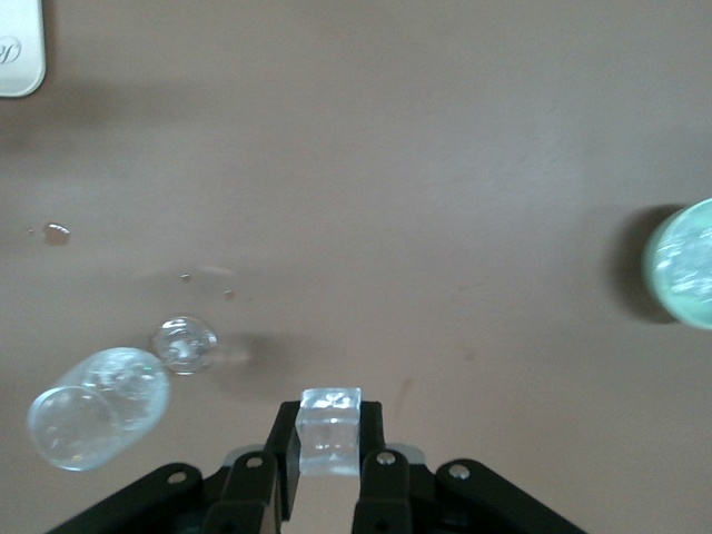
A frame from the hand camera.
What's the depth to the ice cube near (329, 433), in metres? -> 0.143
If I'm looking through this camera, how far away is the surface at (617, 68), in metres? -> 0.458
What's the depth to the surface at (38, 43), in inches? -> 17.8
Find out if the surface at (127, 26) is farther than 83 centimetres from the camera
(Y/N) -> N
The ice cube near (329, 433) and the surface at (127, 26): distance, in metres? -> 0.500
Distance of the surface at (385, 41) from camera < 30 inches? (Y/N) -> Y
